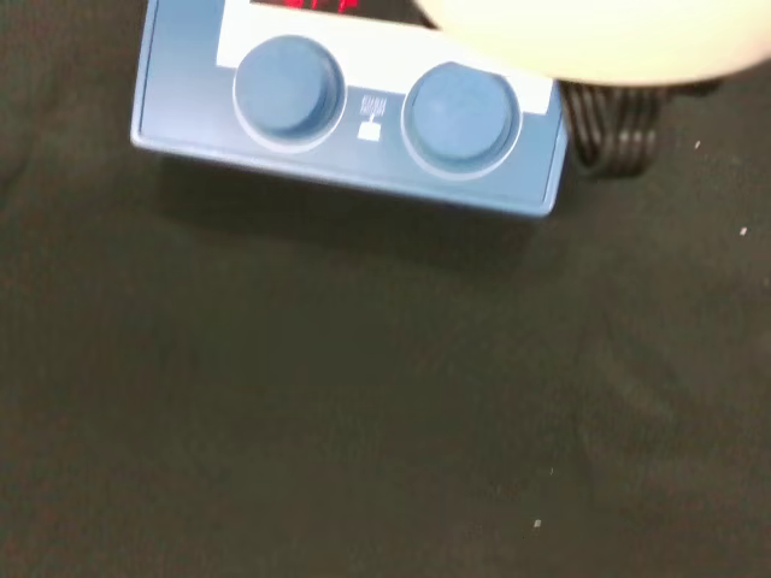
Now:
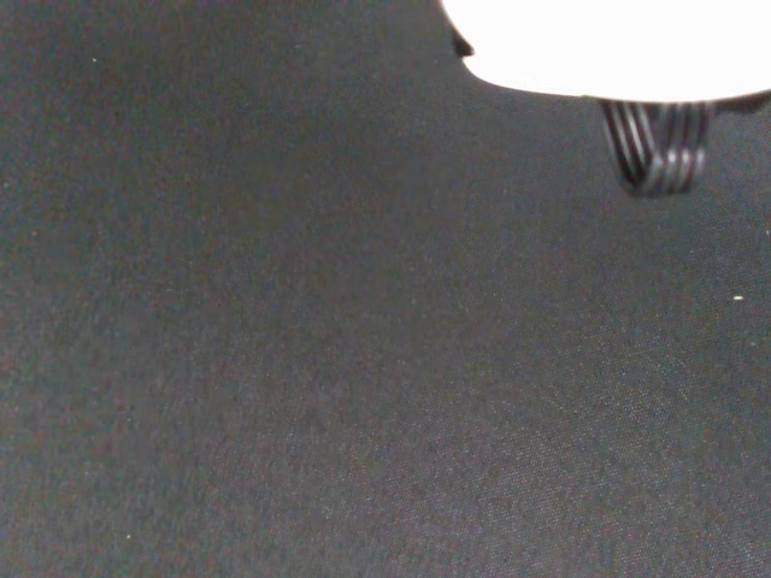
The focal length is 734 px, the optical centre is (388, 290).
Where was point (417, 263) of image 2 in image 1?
[294, 511]
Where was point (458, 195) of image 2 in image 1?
[324, 454]
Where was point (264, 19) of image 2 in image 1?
[175, 331]
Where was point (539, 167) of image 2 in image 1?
[382, 429]
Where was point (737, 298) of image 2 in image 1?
[536, 522]
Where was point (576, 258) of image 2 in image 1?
[415, 498]
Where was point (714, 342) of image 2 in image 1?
[524, 559]
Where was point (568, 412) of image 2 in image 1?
out of view
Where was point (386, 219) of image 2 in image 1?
[268, 477]
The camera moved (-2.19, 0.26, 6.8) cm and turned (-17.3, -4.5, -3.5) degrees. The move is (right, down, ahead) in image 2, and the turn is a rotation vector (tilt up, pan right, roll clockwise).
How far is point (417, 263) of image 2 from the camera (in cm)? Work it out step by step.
In image 1: (294, 511)
Lens distortion: small
With the camera's turn undone = (294, 511) rotated by (17.3, 4.5, 3.5) degrees = (349, 278)
Disparity in x = 349 - 417 = -68 px
Pixels from centre = 349 - 388 = -39 px
Depth = (focal length * move right - pixels from centre * move ahead) / disparity = (734 * (-2.19) - (-39) * 6.8) / (-68) = (-1607.46 - (-265.2)) / (-68) = -1342.26 / (-68) = 19.7 cm
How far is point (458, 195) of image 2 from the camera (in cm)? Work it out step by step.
In image 1: (324, 454)
Lens distortion: small
With the camera's turn undone = (324, 454) rotated by (17.3, 4.5, 3.5) degrees = (380, 227)
Disparity in x = 380 - 458 = -78 px
Pixels from centre = 380 - 388 = -8 px
Depth = (focal length * move right - pixels from centre * move ahead) / disparity = (734 * (-2.19) - (-8) * 6.8) / (-78) = (-1607.46 - (-54.4)) / (-78) = -1553.06 / (-78) = 19.9 cm
